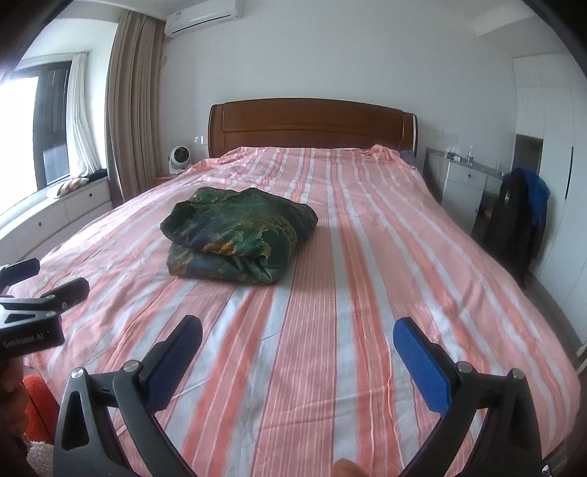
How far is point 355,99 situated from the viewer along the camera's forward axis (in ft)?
4.738

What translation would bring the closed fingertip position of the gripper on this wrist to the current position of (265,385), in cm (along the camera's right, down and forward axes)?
(-3.5, 11.4, 9.7)

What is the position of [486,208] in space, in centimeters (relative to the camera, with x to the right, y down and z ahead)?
(148.1, -34.9, 125.1)

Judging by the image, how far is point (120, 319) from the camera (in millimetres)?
279

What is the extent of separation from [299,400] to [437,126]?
6.805ft

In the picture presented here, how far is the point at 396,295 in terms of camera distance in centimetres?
37.9

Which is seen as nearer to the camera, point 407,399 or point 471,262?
point 407,399

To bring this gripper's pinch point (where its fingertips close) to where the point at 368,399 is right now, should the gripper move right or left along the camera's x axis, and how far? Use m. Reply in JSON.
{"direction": "right", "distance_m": 0.083}

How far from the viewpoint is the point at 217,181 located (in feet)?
3.576

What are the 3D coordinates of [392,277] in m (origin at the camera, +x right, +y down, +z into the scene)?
(0.199, 0.048, 0.430)

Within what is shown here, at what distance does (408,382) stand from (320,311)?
171 mm

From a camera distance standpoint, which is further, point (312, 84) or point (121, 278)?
point (312, 84)

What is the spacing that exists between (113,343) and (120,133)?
2.069m

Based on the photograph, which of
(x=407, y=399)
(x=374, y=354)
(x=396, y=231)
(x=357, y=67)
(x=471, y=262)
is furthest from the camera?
(x=357, y=67)

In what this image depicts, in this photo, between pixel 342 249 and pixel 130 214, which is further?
pixel 130 214

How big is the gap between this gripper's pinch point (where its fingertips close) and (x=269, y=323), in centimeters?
20.0

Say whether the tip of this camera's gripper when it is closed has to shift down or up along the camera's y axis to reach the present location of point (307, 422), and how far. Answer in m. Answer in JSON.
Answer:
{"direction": "down", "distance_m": 0.138}

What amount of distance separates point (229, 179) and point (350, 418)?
1147 millimetres

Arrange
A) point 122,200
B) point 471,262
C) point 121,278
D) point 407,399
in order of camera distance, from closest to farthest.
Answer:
1. point 407,399
2. point 121,278
3. point 471,262
4. point 122,200

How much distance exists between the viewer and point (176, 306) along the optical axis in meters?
0.327

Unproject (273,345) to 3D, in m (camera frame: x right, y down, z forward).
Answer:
(-0.028, 0.121, 0.282)

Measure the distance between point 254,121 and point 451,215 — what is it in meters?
1.664

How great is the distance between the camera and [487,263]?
19.02 inches

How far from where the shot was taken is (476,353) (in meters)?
0.252

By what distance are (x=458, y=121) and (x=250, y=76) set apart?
5.994ft

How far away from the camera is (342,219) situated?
0.698m

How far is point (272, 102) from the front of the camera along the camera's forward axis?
4.850ft
